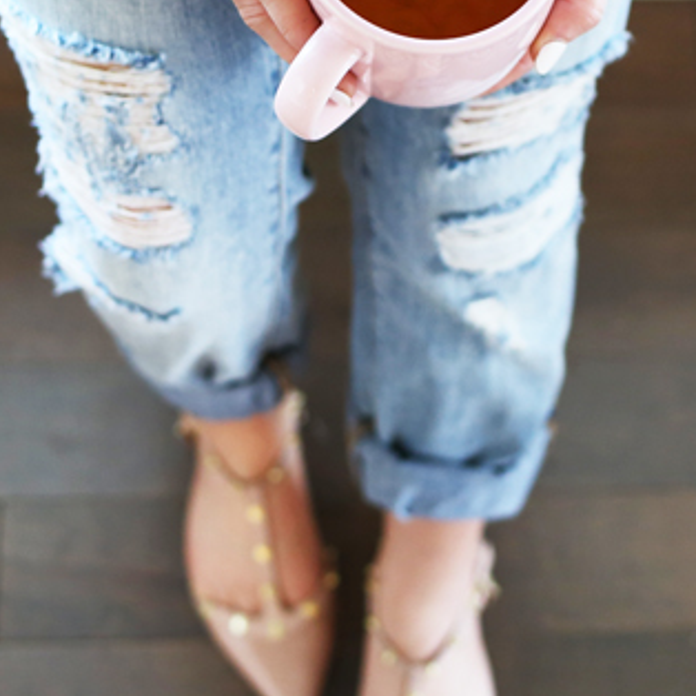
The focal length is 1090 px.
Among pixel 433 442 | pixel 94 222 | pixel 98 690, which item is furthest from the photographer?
pixel 98 690

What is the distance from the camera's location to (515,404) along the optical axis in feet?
2.41

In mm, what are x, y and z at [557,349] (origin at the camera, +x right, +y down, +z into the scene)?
(140, 0, 732)

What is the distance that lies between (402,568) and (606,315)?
1.14 ft

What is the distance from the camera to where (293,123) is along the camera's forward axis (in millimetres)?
401

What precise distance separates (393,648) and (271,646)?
108mm

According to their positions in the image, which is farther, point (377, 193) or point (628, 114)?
point (628, 114)

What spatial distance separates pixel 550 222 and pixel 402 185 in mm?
101

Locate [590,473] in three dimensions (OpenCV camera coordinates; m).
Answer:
(0.22, 0.12, 1.02)

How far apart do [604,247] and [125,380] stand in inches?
18.8

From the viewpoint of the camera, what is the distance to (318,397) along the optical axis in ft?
3.39

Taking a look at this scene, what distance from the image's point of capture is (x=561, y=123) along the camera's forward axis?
59cm

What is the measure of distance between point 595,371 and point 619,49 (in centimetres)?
49

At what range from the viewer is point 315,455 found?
1.03 m

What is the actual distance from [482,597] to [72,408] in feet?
1.35

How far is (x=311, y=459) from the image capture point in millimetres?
1025

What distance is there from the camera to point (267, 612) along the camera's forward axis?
3.07 feet

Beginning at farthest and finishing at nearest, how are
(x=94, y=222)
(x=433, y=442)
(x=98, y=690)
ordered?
(x=98, y=690) > (x=433, y=442) > (x=94, y=222)

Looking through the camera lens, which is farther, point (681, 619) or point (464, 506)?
point (681, 619)

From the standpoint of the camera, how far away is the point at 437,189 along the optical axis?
59cm

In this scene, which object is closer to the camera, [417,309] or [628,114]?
[417,309]

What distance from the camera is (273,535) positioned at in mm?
925

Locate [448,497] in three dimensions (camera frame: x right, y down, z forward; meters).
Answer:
(0.07, 0.11, 0.78)
